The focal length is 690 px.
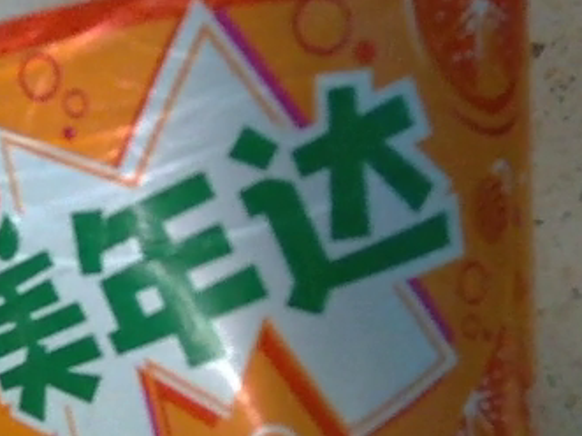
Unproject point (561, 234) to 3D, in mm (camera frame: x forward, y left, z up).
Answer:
(102, -38, -3)

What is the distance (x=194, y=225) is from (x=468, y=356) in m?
0.024

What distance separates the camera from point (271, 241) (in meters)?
0.052

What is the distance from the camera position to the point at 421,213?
0.054 meters

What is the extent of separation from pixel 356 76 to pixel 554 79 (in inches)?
2.30

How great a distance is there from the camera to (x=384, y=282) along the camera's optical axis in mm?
53

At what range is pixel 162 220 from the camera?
0.052 meters

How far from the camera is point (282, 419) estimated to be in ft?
0.170

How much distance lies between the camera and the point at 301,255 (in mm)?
52

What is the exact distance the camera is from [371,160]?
0.053m

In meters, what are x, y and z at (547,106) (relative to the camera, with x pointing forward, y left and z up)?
(0.101, -0.035, 0.015)

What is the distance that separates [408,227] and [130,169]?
21mm

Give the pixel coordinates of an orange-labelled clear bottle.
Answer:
(224, 299)

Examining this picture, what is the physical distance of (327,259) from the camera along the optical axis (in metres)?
0.052

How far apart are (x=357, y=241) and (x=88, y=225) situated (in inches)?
0.81
